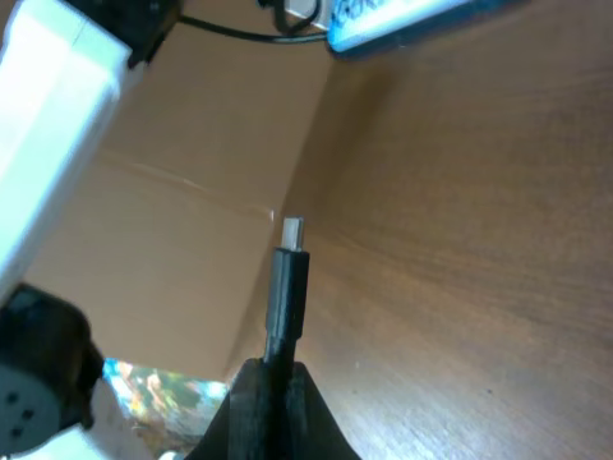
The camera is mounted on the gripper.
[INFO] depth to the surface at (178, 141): 84.5 centimetres
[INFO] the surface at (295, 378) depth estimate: 8.1 centimetres
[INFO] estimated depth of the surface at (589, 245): 29.0 centimetres
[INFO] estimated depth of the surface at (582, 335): 27.5 centimetres
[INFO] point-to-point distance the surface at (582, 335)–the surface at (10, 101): 36.1 centimetres
